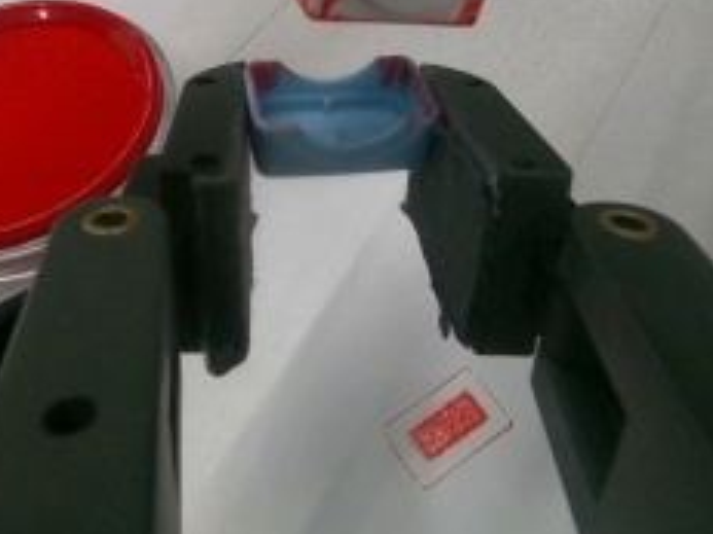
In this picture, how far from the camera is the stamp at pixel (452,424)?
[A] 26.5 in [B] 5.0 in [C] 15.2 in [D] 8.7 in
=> B
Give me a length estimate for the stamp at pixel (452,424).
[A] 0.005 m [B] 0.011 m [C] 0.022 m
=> C
